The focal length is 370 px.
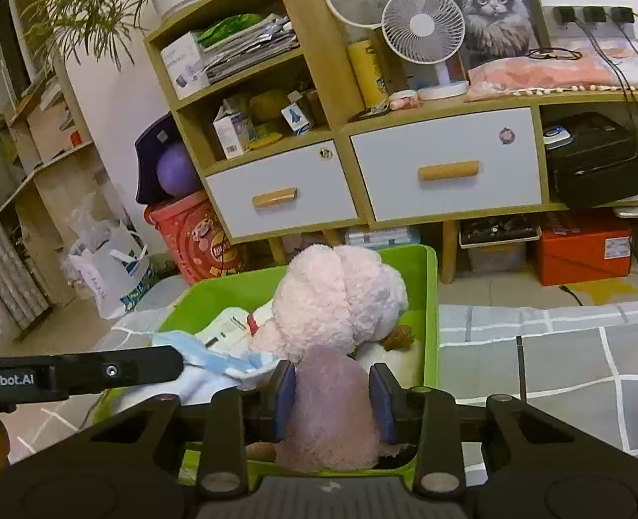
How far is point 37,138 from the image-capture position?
163.6 cm

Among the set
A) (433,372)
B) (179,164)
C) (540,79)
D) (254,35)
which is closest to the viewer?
(433,372)

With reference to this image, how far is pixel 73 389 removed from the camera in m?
0.112

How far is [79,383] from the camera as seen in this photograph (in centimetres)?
11.4

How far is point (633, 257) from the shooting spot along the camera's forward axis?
0.635 m

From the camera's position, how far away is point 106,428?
69 millimetres

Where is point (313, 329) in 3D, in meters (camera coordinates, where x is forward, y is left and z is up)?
(0.204, 0.003, -0.039)

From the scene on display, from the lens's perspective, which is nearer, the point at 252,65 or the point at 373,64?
the point at 252,65

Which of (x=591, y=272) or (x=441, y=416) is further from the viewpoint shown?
(x=591, y=272)

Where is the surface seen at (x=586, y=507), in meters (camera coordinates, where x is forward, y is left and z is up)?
(0.036, -0.041, -0.037)

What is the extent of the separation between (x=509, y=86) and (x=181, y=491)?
758 mm

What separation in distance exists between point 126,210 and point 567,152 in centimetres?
165.6

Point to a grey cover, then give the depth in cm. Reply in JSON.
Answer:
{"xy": [577, 363], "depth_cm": 21.2}

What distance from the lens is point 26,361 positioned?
10.1 cm

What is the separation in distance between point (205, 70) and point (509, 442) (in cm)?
86.4

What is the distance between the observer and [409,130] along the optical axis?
2.237ft

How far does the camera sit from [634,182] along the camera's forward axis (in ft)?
1.677

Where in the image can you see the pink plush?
(327, 418)

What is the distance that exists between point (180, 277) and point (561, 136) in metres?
1.399
